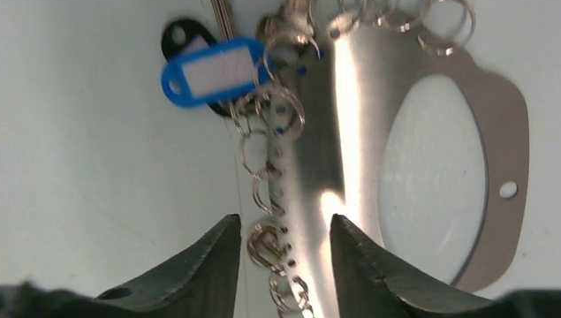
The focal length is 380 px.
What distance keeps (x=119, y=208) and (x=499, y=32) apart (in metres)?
0.193

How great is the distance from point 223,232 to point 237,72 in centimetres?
7.7

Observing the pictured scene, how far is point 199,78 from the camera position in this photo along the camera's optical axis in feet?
0.546

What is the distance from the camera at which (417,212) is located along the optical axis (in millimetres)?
184

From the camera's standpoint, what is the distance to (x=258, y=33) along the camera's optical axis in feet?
0.534

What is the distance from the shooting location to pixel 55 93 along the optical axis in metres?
0.179

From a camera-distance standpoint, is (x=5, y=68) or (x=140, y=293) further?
(x=5, y=68)

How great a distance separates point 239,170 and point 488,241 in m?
0.129

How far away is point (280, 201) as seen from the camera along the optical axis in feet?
0.614

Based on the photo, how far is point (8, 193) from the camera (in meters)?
0.197

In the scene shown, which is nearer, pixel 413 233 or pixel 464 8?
pixel 464 8

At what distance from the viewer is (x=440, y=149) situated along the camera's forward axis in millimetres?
173

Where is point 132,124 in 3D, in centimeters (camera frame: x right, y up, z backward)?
(-7.0, 1.6, -18.1)

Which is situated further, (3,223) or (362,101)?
(3,223)

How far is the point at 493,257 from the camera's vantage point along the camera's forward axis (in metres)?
0.188

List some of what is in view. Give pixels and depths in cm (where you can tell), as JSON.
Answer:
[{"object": "black tag", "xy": [177, 36], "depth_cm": 16.6}, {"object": "blue tag", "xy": [214, 70], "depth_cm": 16.5}, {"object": "keyring", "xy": [324, 142]}]

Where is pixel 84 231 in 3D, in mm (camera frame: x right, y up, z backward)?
(-105, -39, -201)

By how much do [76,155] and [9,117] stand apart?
35 millimetres
